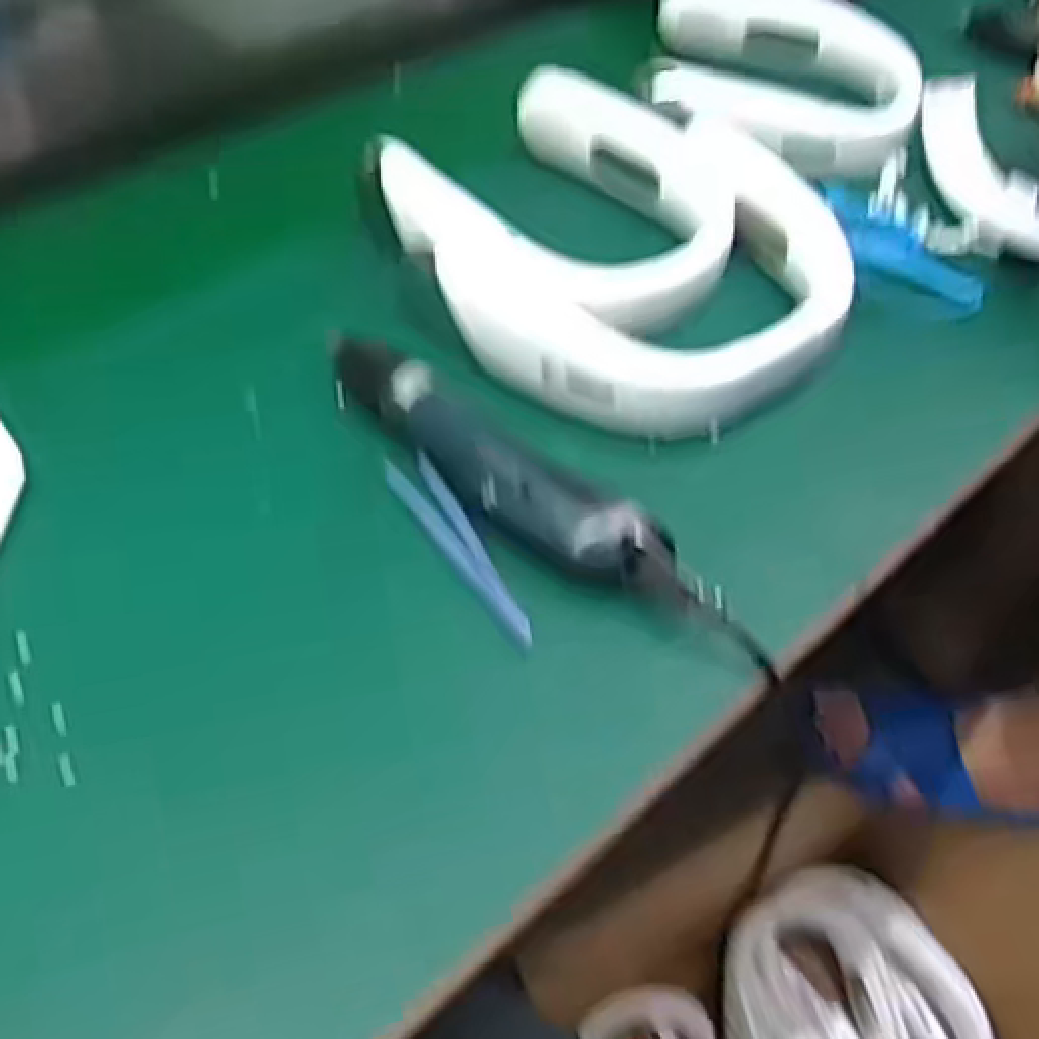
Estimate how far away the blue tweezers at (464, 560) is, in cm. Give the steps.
Edge pixels: (383, 461), (532, 645)
Physical span parallel to the image plane ≈ 11.1 cm
Apparent span = sqrt((532 - 383)^2 + (645 - 461)^2) = 237 px
Focal length ≈ 1140 px
Distance from the camera = focal length * physical span / apparent span = 1140 * 11.1 / 237 = 53.4 cm
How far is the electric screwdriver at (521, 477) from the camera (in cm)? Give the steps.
Edge pixels: (334, 351), (721, 611)
Physical span parallel to the image plane ≈ 22.6 cm
Apparent span = sqrt((721 - 334)^2 + (611 - 351)^2) = 466 px
Distance from the camera = focal length * physical span / apparent span = 1140 * 22.6 / 466 = 55.3 cm
